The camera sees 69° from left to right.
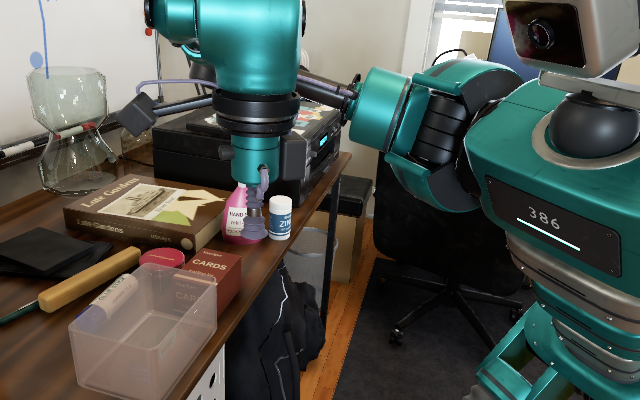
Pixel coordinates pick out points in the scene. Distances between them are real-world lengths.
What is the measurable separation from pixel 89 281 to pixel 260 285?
0.842 feet

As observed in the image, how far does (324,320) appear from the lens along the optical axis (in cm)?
162.5

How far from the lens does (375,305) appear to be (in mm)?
1921

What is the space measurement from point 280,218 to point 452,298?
3.690ft

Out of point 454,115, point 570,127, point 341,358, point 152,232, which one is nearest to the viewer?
point 570,127

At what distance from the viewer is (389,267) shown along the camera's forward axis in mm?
2206

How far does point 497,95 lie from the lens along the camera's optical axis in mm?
538

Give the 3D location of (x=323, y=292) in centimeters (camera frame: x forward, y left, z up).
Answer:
(158.2, -1.2, -31.6)

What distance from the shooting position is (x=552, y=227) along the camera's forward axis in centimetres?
43.3

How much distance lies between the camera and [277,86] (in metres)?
0.342

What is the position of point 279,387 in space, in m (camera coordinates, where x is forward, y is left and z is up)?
(1.213, 0.106, -0.492)

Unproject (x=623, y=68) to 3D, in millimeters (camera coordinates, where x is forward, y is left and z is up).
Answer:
(2199, -1444, 625)

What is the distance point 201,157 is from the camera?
3.411 feet

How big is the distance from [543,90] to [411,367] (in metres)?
1.321

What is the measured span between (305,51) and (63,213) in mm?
1758

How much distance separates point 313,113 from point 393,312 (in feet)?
3.339

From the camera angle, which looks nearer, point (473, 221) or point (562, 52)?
point (562, 52)

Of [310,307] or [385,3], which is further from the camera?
[385,3]

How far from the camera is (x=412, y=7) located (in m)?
2.240

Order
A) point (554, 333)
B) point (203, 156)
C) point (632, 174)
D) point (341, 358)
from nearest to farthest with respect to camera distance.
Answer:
point (632, 174), point (554, 333), point (203, 156), point (341, 358)

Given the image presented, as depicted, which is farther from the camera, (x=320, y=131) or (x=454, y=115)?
(x=320, y=131)

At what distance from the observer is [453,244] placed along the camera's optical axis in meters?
1.408

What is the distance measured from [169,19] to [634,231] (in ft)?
1.244
